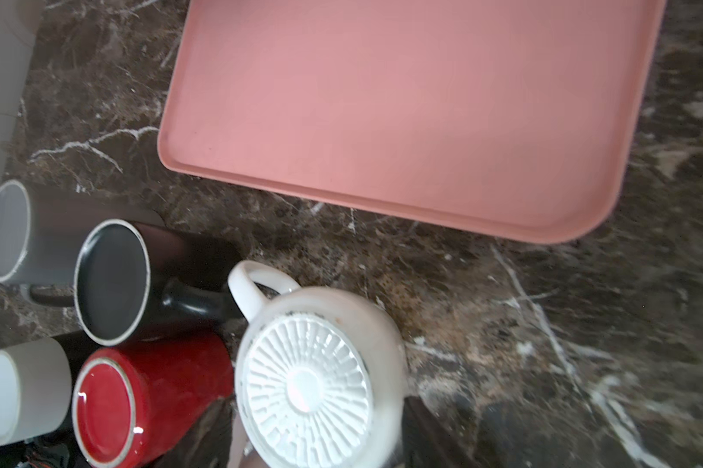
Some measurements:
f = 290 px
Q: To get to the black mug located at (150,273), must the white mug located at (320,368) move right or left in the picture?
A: left
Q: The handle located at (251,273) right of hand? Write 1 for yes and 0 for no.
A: 0
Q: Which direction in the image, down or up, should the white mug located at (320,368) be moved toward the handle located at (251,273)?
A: up
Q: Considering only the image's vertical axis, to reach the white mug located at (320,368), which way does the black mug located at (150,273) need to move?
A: down
